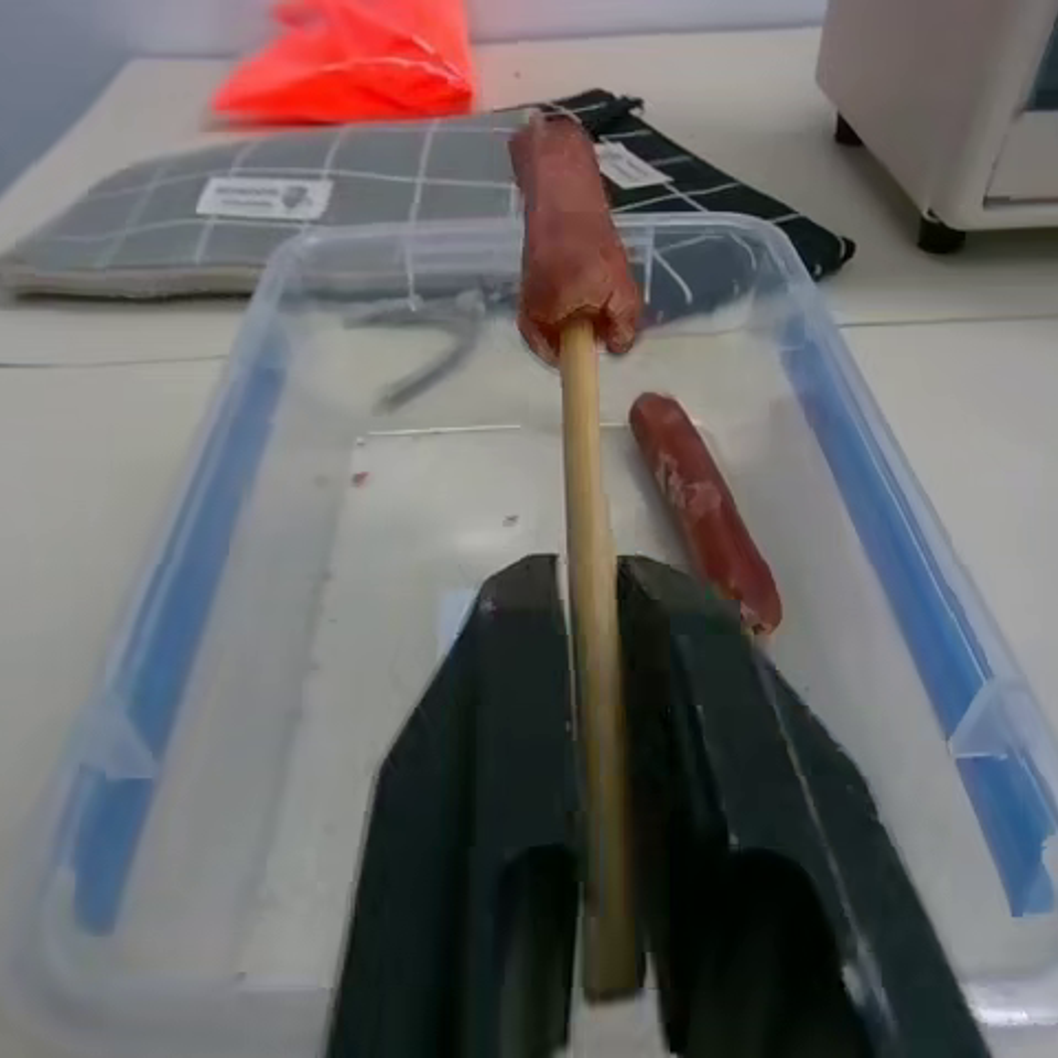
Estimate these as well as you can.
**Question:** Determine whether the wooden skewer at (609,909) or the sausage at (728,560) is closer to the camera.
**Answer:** wooden skewer

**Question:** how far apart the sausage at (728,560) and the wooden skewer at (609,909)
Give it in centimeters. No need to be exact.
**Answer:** 14

